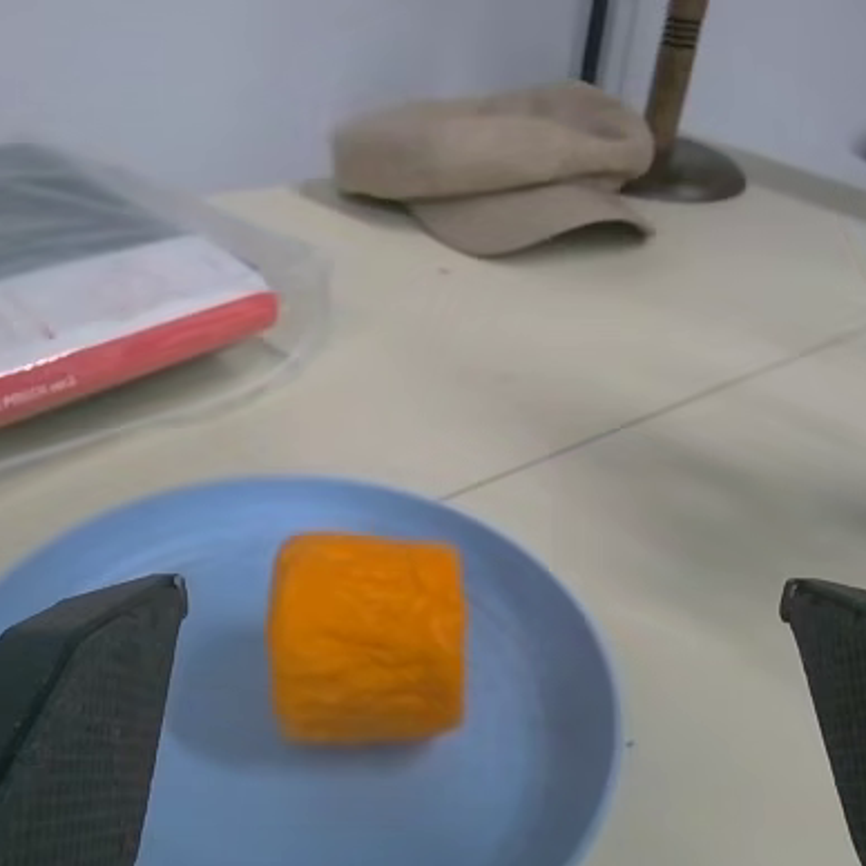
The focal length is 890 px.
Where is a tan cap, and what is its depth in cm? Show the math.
Location: (503, 172)
Endpoints: (349, 194), (652, 152)
Apparent span = √((652 - 349)² + (194 - 152)²) = 306 px
Physical span ≈ 21.4 cm
Depth = focal length · physical span / apparent span = 890 · 21.4 / 306 = 62.2 cm
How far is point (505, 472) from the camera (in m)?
0.38
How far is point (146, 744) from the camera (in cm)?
9.0
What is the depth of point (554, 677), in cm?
26.6
